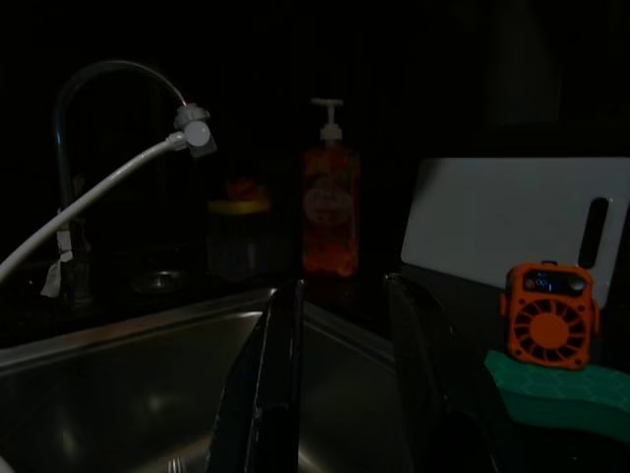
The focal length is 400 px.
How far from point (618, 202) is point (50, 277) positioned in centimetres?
71.9

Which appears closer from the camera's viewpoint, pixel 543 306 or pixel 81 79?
pixel 543 306

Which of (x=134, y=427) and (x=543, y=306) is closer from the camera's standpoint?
(x=543, y=306)

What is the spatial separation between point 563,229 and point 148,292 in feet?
1.94

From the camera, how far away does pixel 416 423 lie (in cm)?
7.2

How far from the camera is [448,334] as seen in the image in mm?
79

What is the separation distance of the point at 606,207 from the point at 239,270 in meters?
0.53

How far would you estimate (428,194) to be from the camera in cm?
70.2

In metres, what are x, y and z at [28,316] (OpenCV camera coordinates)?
(-0.362, 0.114, 0.492)

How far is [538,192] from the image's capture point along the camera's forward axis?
0.57m

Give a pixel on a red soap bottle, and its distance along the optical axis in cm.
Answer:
(330, 213), 62.7 cm

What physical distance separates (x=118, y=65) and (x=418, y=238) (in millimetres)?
527

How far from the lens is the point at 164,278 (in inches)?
23.70

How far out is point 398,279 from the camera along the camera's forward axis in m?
0.10

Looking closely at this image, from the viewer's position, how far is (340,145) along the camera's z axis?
62.9 cm

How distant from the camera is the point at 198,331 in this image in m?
0.55

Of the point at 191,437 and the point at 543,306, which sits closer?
the point at 543,306

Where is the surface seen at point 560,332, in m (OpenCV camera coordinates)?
(0.205, 0.089, 0.328)
